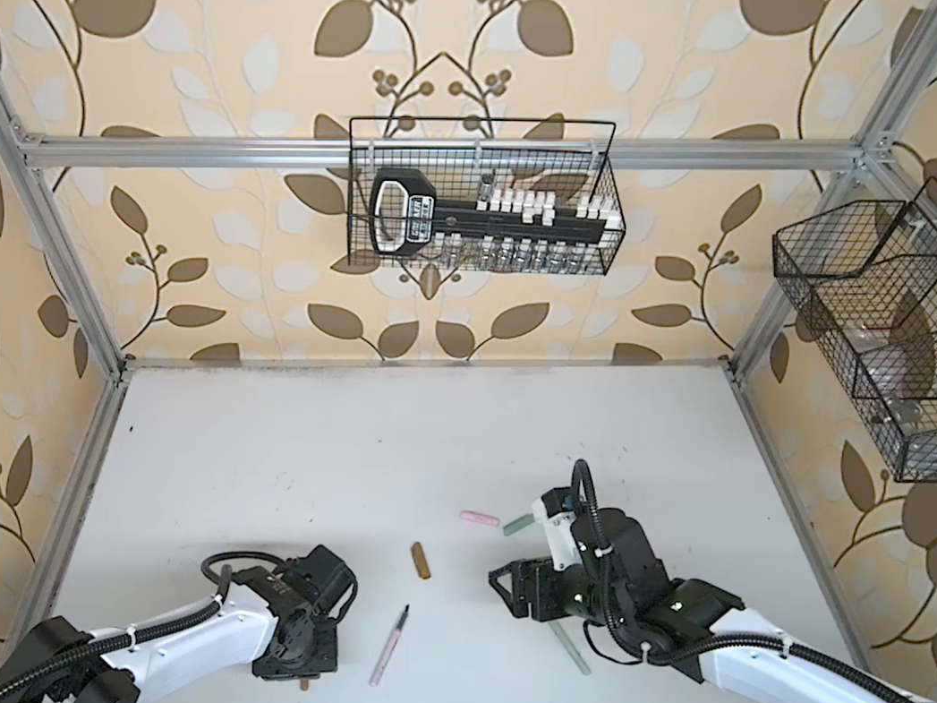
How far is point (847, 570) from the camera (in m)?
0.991
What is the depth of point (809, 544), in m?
1.040
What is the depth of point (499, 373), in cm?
121.5
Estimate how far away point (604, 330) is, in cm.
120.1
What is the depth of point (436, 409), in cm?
121.6
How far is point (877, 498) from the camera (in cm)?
93.0
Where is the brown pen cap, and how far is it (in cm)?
(422, 566), 96.1 cm
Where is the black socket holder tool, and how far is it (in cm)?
(496, 229), 85.5 cm
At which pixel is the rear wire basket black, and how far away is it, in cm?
(430, 193), 82.8 cm
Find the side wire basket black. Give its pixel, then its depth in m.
(883, 289), 0.870 m
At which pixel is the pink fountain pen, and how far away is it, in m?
(388, 651), 0.883 m
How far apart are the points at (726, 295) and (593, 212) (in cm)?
43.7
